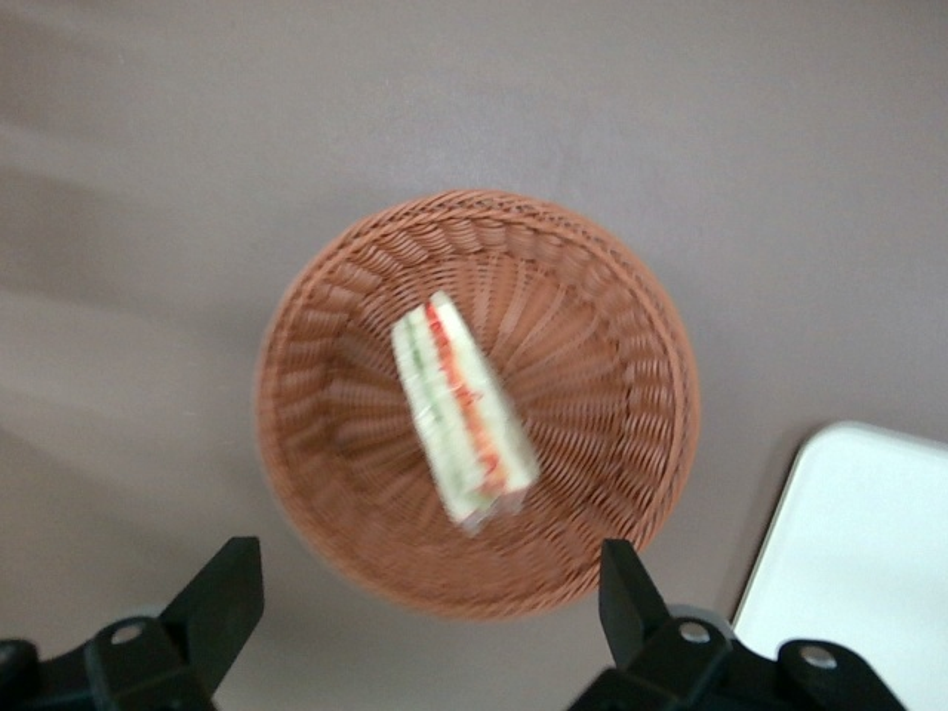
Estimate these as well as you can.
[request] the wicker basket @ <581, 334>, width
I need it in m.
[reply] Approx. 0.289m.
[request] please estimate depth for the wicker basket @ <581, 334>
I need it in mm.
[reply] Approx. 409mm.
